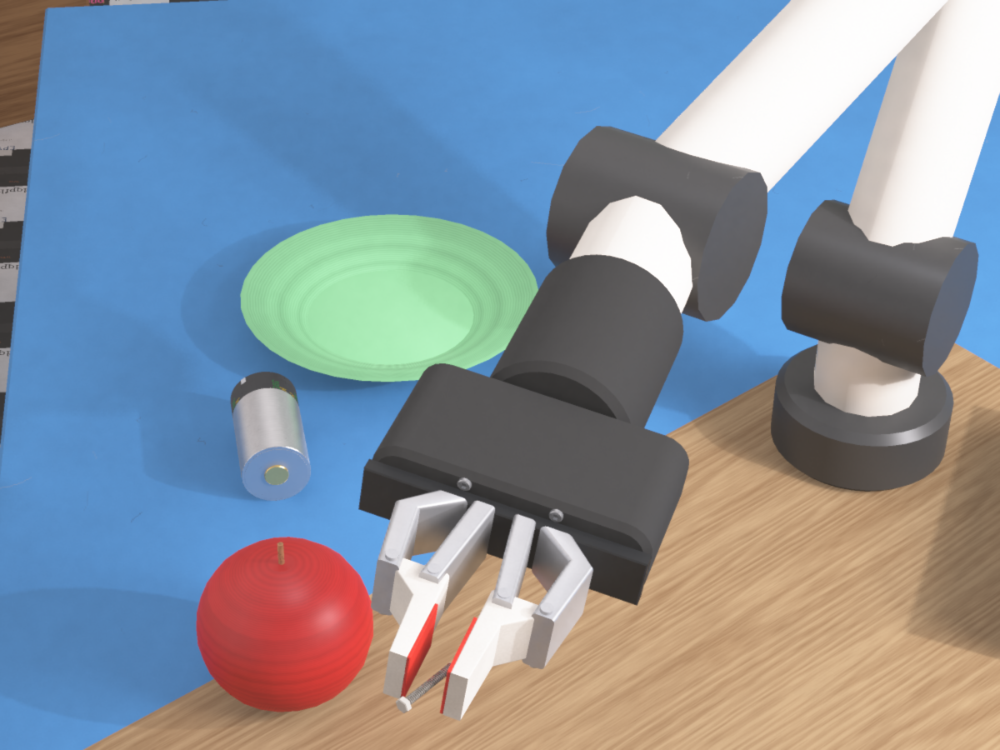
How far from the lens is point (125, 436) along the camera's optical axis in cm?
103.2

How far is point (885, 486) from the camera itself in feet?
3.277

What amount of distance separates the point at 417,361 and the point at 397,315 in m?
0.044

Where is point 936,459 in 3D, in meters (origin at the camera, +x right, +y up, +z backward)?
(0.212, -0.041, -1.009)

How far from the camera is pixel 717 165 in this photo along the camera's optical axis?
85.8 cm

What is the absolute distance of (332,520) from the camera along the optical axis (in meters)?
0.982

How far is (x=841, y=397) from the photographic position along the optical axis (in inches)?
39.21

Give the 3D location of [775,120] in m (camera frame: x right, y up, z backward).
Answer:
(0.116, 0.107, -0.875)

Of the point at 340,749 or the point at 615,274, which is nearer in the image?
the point at 615,274

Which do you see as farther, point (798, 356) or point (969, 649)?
point (798, 356)

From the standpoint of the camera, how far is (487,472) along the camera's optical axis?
724 mm

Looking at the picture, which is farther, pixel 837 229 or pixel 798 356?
pixel 798 356

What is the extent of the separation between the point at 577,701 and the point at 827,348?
0.725 feet

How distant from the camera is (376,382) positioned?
107.1cm

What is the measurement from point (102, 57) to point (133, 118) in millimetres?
87

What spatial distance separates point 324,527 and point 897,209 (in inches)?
11.99

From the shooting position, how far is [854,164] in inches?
49.51

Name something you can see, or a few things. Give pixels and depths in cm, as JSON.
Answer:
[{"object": "plate", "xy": [387, 297], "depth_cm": 112.8}, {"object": "battery", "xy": [270, 437], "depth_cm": 98.0}]
